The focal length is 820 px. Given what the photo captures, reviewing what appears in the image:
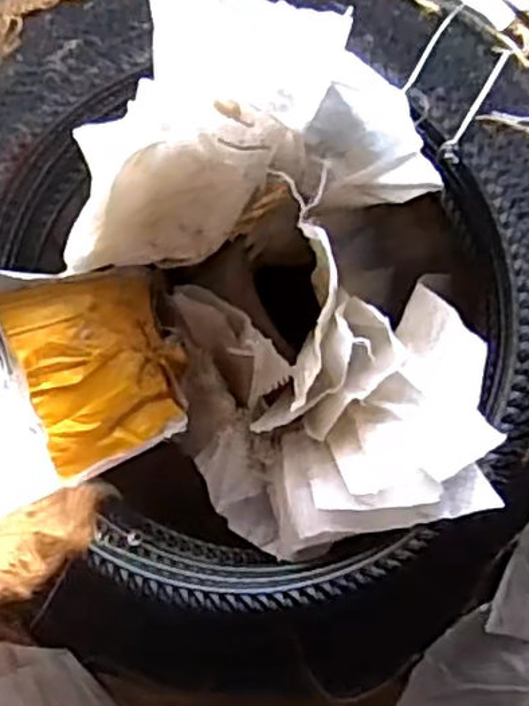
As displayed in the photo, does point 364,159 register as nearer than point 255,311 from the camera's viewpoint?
Yes

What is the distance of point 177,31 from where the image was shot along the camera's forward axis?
37.9 centimetres

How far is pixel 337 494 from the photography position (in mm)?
403

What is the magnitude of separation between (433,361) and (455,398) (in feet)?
0.07

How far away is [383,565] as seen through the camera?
0.40 meters

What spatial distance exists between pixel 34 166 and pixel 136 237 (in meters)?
0.07

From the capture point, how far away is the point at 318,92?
39.4 cm

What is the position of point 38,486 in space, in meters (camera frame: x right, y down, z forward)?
(-0.114, 0.067, 0.410)

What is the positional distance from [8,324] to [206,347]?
0.11 metres

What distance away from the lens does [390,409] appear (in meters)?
0.41

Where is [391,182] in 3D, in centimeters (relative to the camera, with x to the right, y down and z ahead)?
(6.2, -8.4, 40.5)

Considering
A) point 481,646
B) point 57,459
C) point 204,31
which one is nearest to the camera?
point 204,31

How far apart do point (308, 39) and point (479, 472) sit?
0.710ft

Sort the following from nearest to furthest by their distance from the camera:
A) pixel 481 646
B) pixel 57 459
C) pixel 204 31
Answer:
1. pixel 204 31
2. pixel 57 459
3. pixel 481 646

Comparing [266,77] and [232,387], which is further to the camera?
[232,387]

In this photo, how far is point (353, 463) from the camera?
0.41 m

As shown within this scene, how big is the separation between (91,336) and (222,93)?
140 millimetres

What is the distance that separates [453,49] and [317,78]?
0.304 feet

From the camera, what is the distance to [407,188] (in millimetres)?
405

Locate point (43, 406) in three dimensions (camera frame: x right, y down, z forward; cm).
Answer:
(-11.4, 2.8, 42.0)

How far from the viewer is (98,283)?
44.6 cm

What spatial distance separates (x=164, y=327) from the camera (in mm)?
467

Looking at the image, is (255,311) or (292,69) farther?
(255,311)
